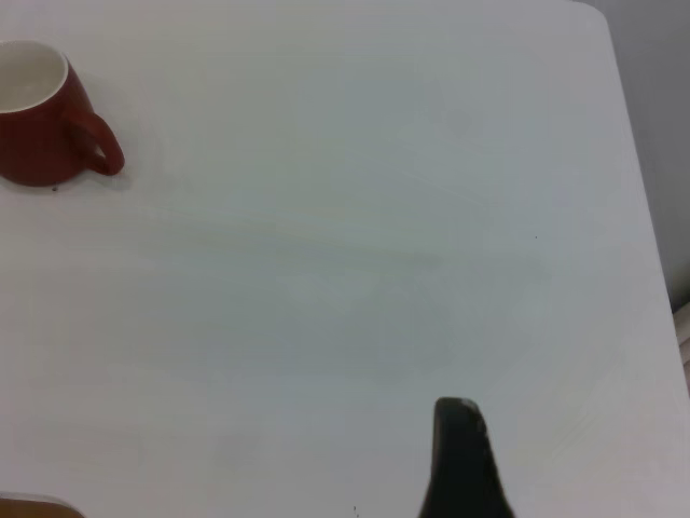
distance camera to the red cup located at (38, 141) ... 498 millimeters
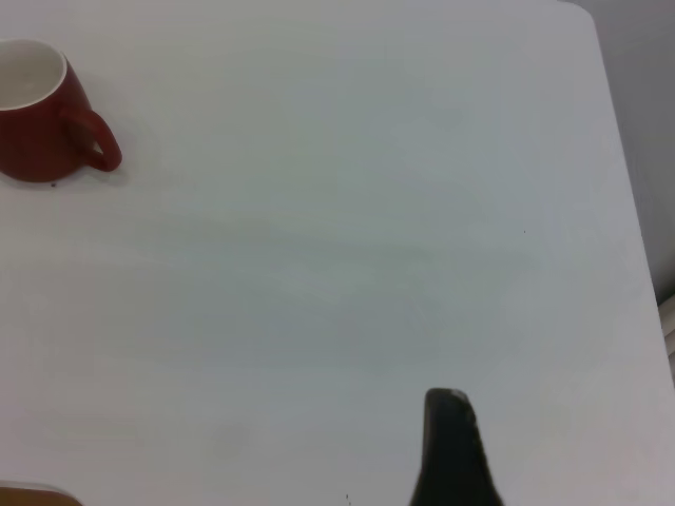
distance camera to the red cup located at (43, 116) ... 484 millimeters
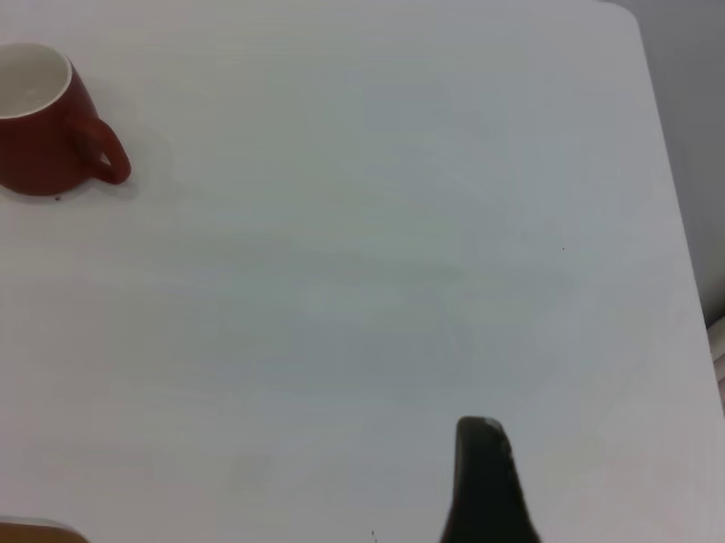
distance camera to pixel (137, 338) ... 496 millimeters
